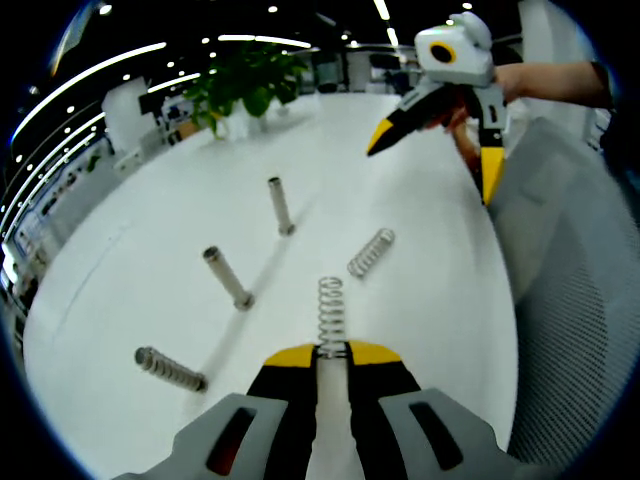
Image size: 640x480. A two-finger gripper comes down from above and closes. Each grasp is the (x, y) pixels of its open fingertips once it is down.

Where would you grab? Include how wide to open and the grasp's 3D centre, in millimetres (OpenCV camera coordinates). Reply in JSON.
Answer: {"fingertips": [[355, 244], [390, 263]], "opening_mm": 36, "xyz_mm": [39, 7, 177]}

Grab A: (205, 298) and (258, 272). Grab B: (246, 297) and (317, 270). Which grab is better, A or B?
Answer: A

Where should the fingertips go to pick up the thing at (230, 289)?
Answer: [[221, 309], [237, 258]]

